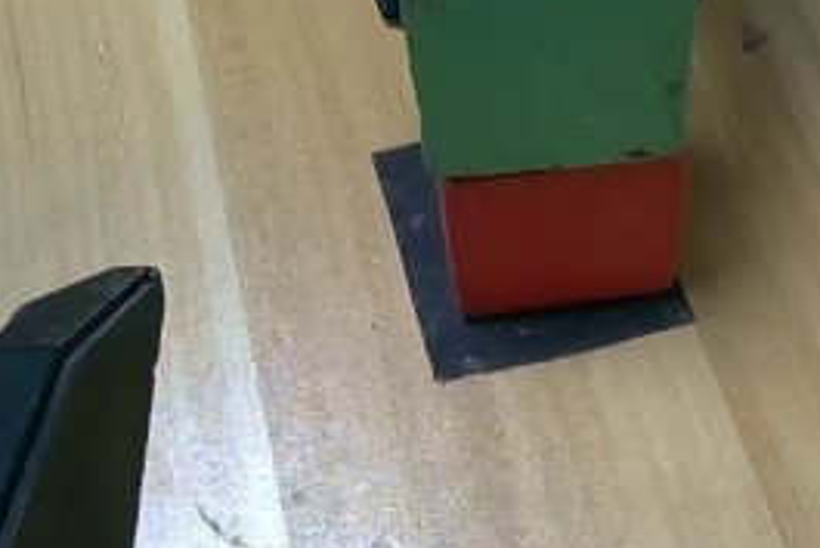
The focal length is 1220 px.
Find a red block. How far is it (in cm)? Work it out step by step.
Position in the image: (558, 227)
Endpoints: (450, 251), (686, 223)
Size in the image = √((686 − 450)² + (251 − 223)²) = 238 px
Physical size ≈ 4.0 cm
Distance from the camera = focal length × physical size / size in the image = 1220 × 4.0 / 238 = 20.5 cm
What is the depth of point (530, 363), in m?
0.221
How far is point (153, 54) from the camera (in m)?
0.268
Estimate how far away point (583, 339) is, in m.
0.222
